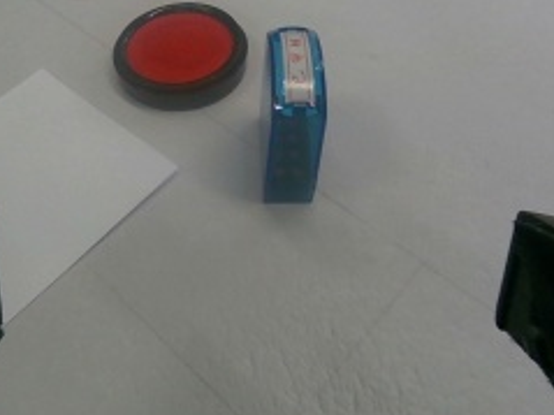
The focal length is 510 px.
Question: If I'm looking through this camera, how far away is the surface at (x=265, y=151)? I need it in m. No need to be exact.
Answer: 0.20

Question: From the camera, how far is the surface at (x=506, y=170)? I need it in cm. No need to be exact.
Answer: 24

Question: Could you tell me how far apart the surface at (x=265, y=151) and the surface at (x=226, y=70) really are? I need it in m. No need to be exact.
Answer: 0.06

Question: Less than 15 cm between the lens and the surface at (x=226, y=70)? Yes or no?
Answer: no

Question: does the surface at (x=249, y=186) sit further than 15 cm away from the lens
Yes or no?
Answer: yes

